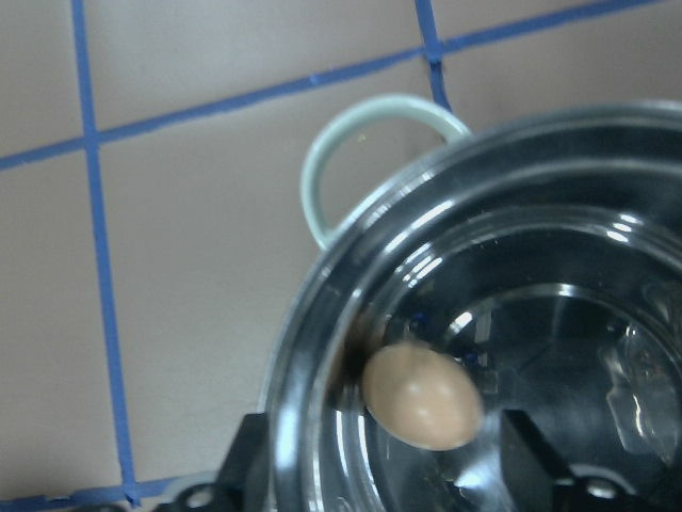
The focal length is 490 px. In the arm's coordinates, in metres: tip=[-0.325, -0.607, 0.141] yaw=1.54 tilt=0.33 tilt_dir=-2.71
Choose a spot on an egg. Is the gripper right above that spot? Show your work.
Egg: at (420, 395)
Going straight down, the gripper lands at: (394, 410)
Gap right in the image ≈ 0.012 m
Gap up in the image ≈ 0.006 m
Image right, in the arm's axes = (cos(yaw), sin(yaw)) = (cos(1.54), sin(1.54)) = (0.031, 1.000)
Image up, in the arm's axes = (-sin(yaw), cos(yaw)) = (-1.000, 0.031)
Move = gap right * image right + gap up * image up = 0.012 * (0.031, 1.000) + 0.006 * (-1.000, 0.031) = (-0.006, 0.012) m
Goal = tip + move = (-0.325, -0.607) + (-0.006, 0.012) = (-0.331, -0.595) m
Length of the move = sqrt((-0.006)^2 + 0.012^2) = 0.013 m
Lined up (within 0.02 m)? 0.013 < 0.02, so yes
